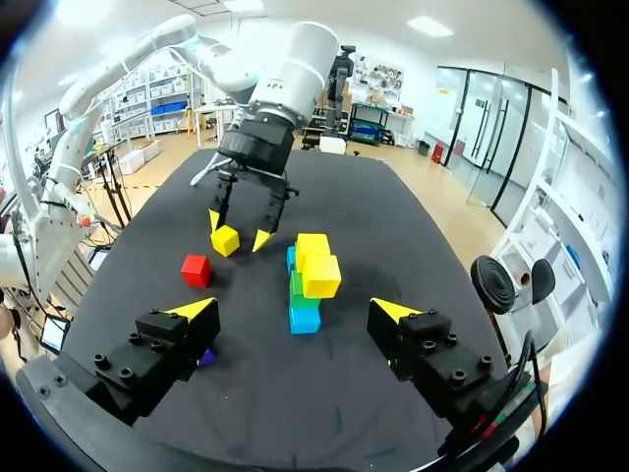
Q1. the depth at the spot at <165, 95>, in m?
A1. Roughly 3.0 m.

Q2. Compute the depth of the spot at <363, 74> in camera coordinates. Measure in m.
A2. Roughly 3.3 m.

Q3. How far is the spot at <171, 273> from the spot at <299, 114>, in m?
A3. Roughly 0.3 m.

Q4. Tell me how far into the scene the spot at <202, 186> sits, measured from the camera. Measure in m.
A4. Roughly 0.4 m.

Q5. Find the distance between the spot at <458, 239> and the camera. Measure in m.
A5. Roughly 1.7 m.

